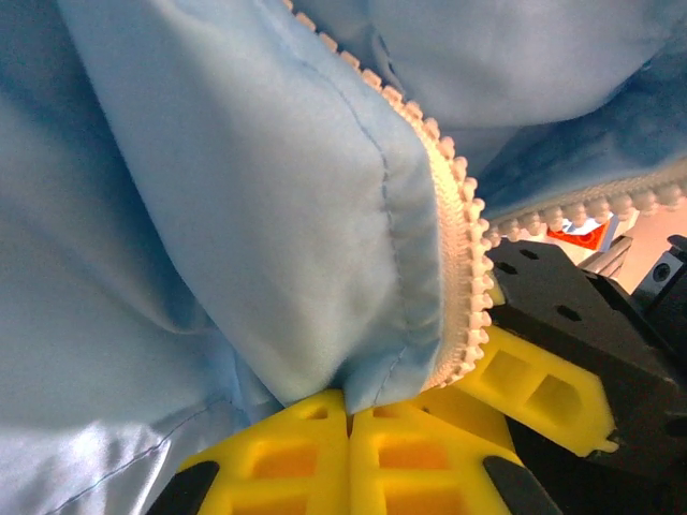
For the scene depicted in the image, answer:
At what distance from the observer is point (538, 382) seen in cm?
9.1

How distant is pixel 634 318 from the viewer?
0.378 feet

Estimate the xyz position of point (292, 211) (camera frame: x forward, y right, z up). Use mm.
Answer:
(66, -8, 7)

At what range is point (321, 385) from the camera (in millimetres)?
89

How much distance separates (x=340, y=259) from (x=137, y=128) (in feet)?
0.12

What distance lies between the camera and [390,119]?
61mm

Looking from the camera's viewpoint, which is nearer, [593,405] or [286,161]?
[286,161]

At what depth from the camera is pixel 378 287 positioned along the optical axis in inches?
3.03

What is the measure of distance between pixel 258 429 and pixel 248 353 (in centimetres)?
1.6

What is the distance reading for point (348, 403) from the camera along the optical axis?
0.271 feet

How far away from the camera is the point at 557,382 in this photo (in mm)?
91

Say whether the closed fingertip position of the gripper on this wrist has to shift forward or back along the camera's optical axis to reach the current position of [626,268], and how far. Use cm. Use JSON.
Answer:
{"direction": "forward", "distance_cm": 59.9}

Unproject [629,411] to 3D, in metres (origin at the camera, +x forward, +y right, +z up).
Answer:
(0.083, 0.057, -0.031)

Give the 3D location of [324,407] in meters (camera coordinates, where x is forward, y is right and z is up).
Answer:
(0.083, -0.004, -0.029)

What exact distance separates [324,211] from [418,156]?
0.65 inches

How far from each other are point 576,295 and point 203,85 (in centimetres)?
9.0

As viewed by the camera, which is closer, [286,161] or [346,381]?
[286,161]

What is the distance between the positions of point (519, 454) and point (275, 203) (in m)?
0.10

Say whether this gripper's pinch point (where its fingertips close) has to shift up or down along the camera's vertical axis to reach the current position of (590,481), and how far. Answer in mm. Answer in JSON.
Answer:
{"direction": "down", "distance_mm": 25}

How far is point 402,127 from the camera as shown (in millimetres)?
61

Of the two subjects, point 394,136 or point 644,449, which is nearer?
point 394,136

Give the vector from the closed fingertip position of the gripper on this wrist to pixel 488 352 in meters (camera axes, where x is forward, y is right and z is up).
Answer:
(0.000, 0.031, 0.014)

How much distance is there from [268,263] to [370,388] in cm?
3.2

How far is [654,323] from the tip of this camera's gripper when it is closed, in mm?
88

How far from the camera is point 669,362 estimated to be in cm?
9.7
